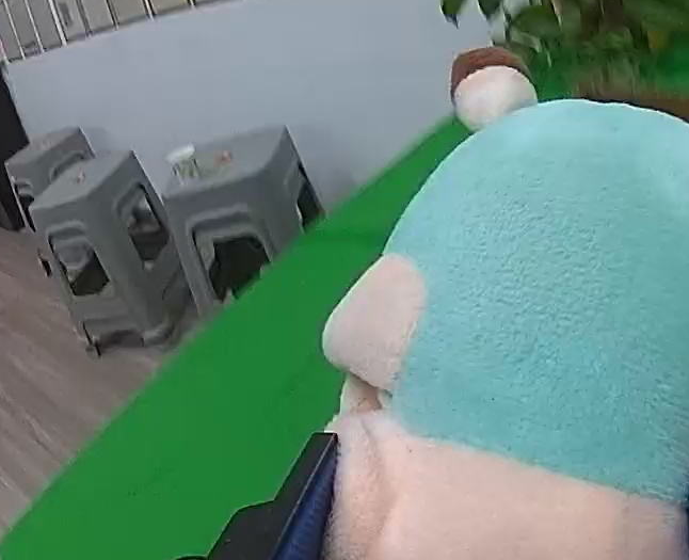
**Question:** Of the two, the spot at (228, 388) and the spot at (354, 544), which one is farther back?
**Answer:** The spot at (228, 388)

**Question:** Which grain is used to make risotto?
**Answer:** Short-grain rice, such as arborio

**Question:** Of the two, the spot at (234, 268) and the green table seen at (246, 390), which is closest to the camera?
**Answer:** The green table seen at (246, 390)

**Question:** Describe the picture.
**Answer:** A teal and pale pink plush toy fills the right side in front of a bright green surface, with grey plastic stools on a wood-look floor, a pale wall and a leafy plant behind.

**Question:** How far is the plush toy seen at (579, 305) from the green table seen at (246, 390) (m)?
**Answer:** About 0.442 m

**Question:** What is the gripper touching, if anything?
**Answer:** The dark gripper part at the bottom appears to be against a soft plush toy.

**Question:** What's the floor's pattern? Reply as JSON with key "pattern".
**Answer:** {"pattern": "wood grain"}

